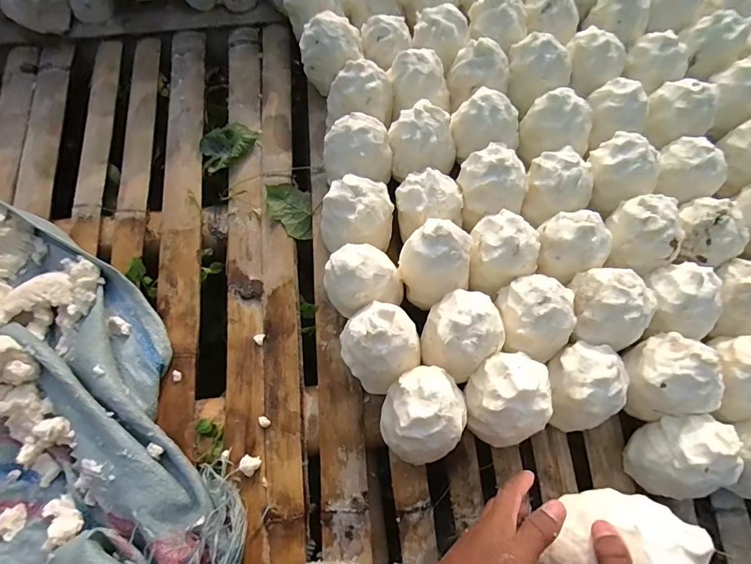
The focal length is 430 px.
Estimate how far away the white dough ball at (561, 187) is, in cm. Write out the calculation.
Edges: (543, 152), (543, 222)
Real size ~ 8.6 cm
Size in the image = 222 - 152 = 70 px
Distance = focal length * real size / size in the image = 430 * 8.6 / 70 = 52.8 cm
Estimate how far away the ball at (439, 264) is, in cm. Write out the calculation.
Edges: (428, 218), (428, 309)
Real size ~ 10.3 cm
Size in the image = 309 - 218 = 91 px
Distance = focal length * real size / size in the image = 430 * 10.3 / 91 = 48.7 cm
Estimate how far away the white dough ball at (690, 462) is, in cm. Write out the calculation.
Edges: (622, 461), (743, 462)
Real size ~ 12.7 cm
Size in the image = sqrt((743 - 622)**2 + (462 - 461)**2) = 121 px
Distance = focal length * real size / size in the image = 430 * 12.7 / 121 = 45.1 cm
